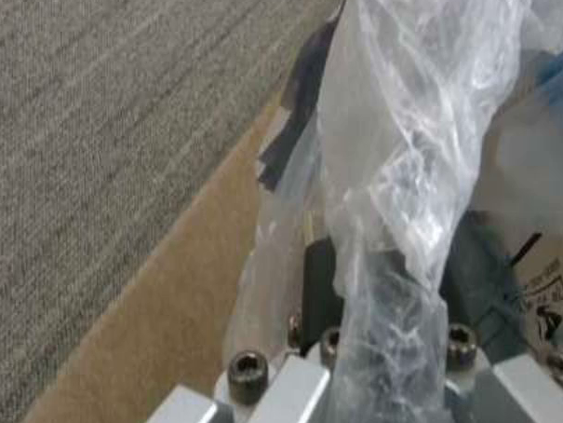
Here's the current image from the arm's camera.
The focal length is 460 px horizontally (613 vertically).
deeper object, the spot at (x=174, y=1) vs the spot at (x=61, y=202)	the spot at (x=174, y=1)
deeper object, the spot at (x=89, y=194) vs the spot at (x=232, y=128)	the spot at (x=232, y=128)
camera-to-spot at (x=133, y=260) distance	513 mm
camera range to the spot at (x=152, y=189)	552 mm
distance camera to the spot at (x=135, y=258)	514 mm
